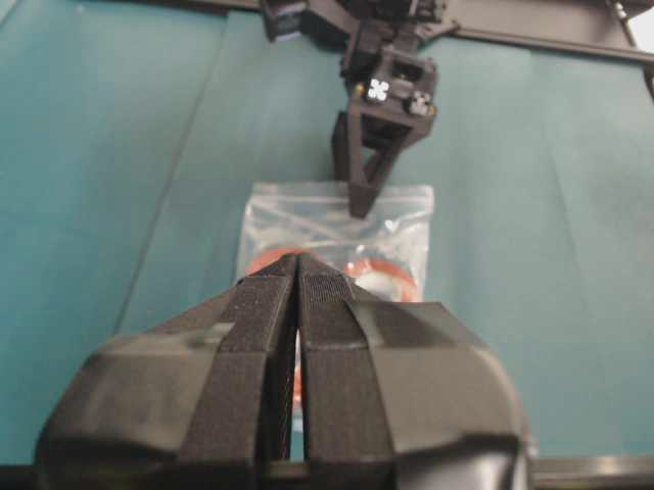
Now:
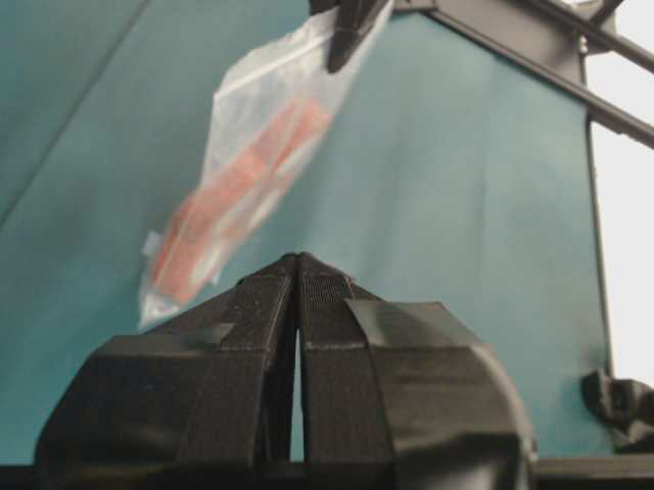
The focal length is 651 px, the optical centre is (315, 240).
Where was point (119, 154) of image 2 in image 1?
[204, 241]
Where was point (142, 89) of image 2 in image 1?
[210, 181]
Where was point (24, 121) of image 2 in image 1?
[118, 237]
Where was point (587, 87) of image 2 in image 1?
[636, 47]
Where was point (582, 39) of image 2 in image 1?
[618, 6]
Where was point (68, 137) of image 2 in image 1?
[158, 239]
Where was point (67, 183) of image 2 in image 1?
[166, 278]
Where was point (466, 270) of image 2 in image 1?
[561, 253]
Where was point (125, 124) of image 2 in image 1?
[203, 214]
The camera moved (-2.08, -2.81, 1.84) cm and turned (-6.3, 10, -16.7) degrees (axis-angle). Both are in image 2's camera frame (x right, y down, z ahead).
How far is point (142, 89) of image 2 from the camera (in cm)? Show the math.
In image 1: (210, 181)
Lens distortion: small
Corrected for the turn = (210, 181) rotated by (6.3, -10, 16.7) degrees = (121, 58)
Shift in y = 58 − 89 = -31 px
Pixels from centre = 58 − 240 = -182 px
Depth = (focal length × move down − pixels from centre × move ahead) / shift = (651 × (-2.81) − (-182) × 1.84) / (-31) = (-1829.31 − (-334.88)) / (-31) = -1494.43 / (-31) = 48.2 cm
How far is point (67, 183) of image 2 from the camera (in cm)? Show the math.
In image 1: (166, 278)
Lens distortion: small
Corrected for the turn = (166, 278) rotated by (6.3, -10, 16.7) degrees = (47, 143)
Shift in y = 143 − 183 = -40 px
Pixels from centre = 143 − 240 = -97 px
Depth = (focal length × move down − pixels from centre × move ahead) / shift = (651 × (-2.81) − (-97) × 1.84) / (-40) = (-1829.31 − (-178.48)) / (-40) = -1650.83 / (-40) = 41.3 cm
